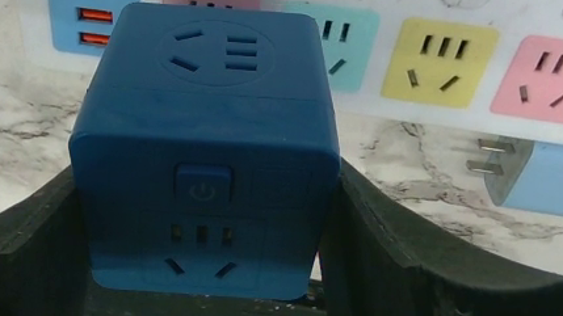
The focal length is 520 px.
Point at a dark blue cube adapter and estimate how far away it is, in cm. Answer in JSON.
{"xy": [205, 158], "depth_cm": 11.4}
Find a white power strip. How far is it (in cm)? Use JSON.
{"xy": [465, 19], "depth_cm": 17.5}
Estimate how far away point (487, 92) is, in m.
0.19
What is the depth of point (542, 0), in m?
0.17
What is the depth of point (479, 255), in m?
0.08
